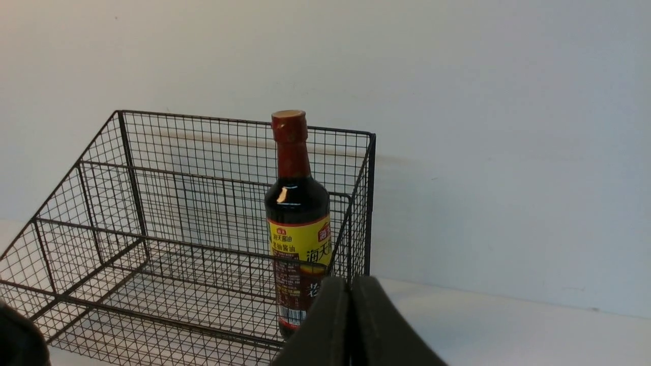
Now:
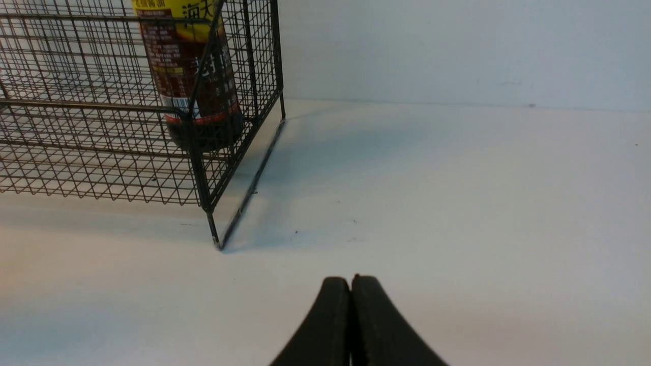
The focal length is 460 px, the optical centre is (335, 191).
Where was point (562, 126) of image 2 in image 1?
[625, 337]
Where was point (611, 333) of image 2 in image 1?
out of view
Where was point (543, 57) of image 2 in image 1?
[606, 270]
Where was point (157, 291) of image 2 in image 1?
out of view
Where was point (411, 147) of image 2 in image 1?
[480, 345]
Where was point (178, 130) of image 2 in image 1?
[287, 331]
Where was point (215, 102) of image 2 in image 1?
hidden
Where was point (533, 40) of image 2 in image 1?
[595, 257]
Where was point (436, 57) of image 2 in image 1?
[505, 259]
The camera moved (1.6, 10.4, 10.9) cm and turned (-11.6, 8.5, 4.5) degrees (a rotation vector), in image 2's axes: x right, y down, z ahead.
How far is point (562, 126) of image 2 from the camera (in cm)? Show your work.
Same point in image 1: (625, 337)
Lens distortion: small
Without the rotation = (625, 337) rotated by (11.6, -8.5, -4.5) degrees = (535, 214)
Parallax in y = 214 - 126 = 88 px
Pixels from centre = 214 - 191 = 23 px
Depth = (focal length * move down - pixels from centre * move ahead) / parallax = (460 * 10.4 - 23 * 10.9) / 88 = (4784 - 250.7) / 88 = 4533.3 / 88 = 51.5 cm
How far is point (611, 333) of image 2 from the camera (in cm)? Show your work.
Same point in image 1: out of view, so can't triangulate
Estimated depth ~ 29.7 cm
